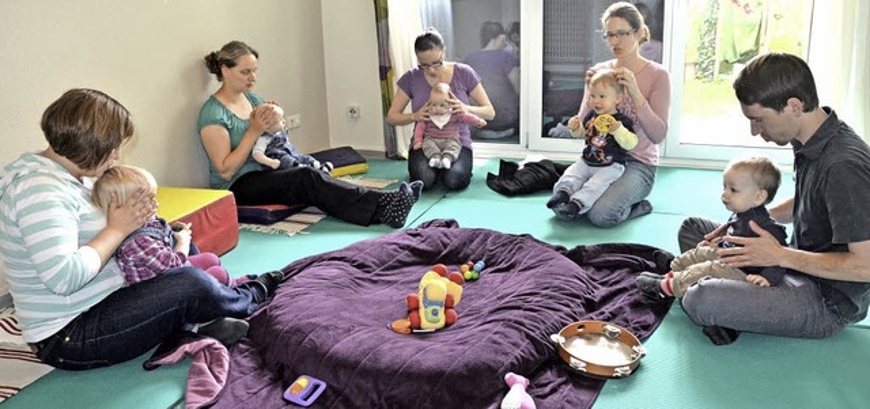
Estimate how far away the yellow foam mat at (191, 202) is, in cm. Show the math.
Opposite edges: (158, 204), (234, 204)
Real size ≈ 32.8 cm
Apparent size = 234 − 158 = 76 px
Focal length ≈ 750 px
Depth = focal length × real size / apparent size = 750 × 32.8 / 76 = 323.7 cm
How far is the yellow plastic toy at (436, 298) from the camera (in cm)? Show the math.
Opposite edges: (436, 264), (436, 329)
Real size ≈ 20.0 cm
Apparent size = 329 − 264 = 65 px
Depth = focal length × real size / apparent size = 750 × 20.0 / 65 = 230.8 cm
